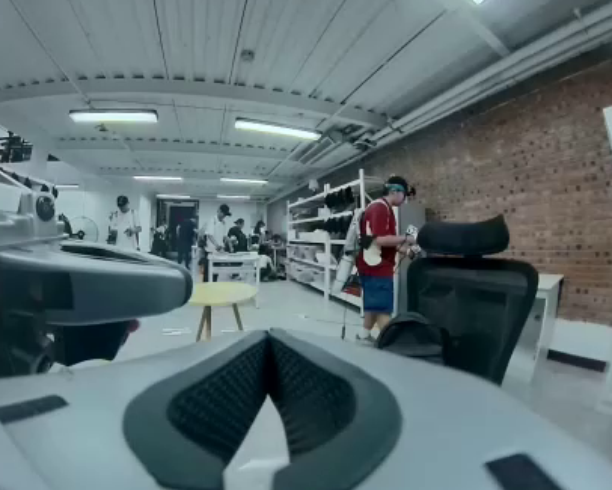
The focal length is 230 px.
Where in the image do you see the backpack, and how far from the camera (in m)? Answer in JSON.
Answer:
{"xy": [407, 329], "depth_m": 0.813}

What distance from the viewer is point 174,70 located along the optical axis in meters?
1.716

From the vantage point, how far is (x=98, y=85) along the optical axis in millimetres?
1486

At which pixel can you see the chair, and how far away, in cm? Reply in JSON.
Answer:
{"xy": [472, 287], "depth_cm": 78.8}

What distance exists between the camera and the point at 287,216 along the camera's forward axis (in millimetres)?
5236

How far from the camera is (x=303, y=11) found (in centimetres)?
126.0

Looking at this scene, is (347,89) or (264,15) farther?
(347,89)

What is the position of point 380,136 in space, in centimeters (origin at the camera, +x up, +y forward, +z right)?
(149.8, 296.3, 109.4)

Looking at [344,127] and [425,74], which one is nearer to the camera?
[425,74]

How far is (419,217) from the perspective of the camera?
270.8 cm

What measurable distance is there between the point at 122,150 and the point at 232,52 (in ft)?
9.804

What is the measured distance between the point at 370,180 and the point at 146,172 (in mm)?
4520

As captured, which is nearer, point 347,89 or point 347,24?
point 347,24

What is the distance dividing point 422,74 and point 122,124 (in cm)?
422.8

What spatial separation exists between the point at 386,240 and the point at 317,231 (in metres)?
2.445

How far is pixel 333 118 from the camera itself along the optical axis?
9.091 feet

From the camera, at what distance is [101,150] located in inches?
117.93

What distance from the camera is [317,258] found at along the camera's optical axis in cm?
416.3

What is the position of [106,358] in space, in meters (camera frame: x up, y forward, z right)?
(-0.087, 0.118, -0.137)
